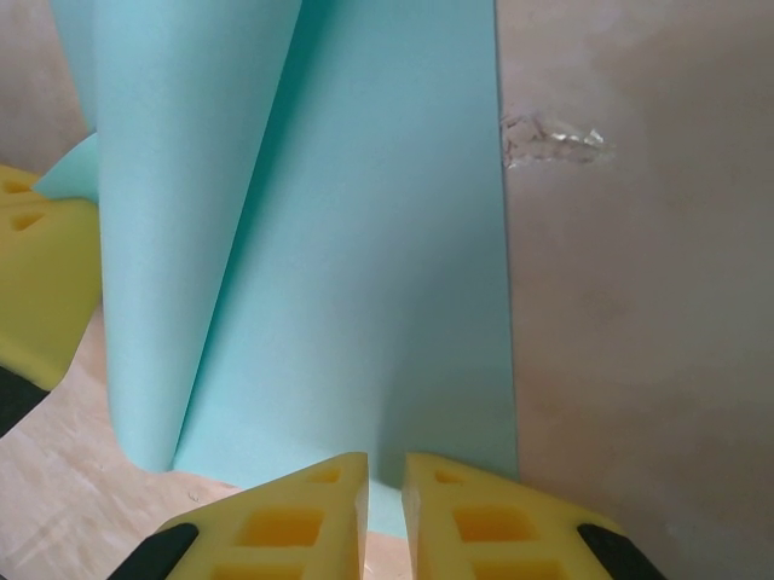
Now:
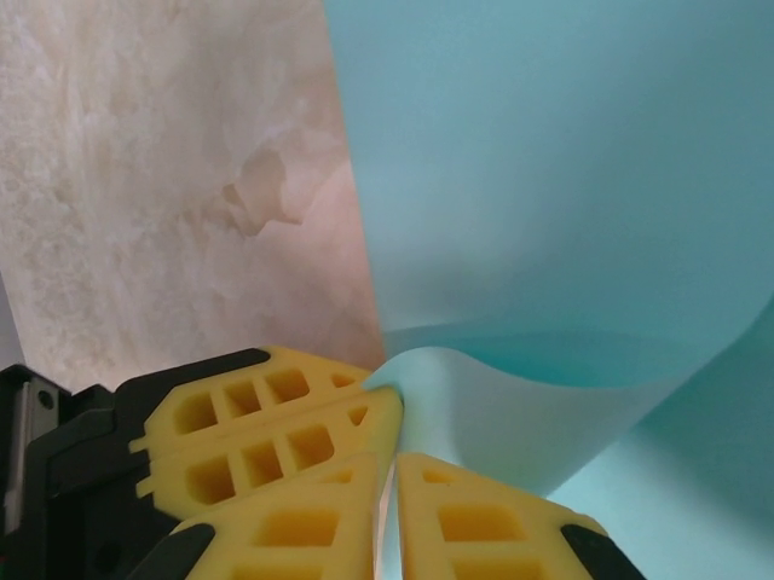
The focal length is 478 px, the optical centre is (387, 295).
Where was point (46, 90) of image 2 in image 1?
out of view
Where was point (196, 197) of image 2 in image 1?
out of view
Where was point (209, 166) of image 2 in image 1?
out of view
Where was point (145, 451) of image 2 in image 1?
out of view
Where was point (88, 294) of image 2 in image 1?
out of view
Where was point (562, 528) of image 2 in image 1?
on the gripper
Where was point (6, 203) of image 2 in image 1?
out of view
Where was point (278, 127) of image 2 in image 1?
out of view
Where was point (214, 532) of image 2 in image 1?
on the gripper
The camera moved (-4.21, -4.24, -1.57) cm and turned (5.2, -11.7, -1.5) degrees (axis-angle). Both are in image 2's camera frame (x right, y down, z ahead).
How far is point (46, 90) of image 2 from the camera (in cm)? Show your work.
Match in image 1: out of view, so can't triangulate
Depth ≈ 28.9 cm
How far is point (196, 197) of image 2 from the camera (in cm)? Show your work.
Match in image 1: out of view, so can't triangulate
Depth ≈ 19.4 cm
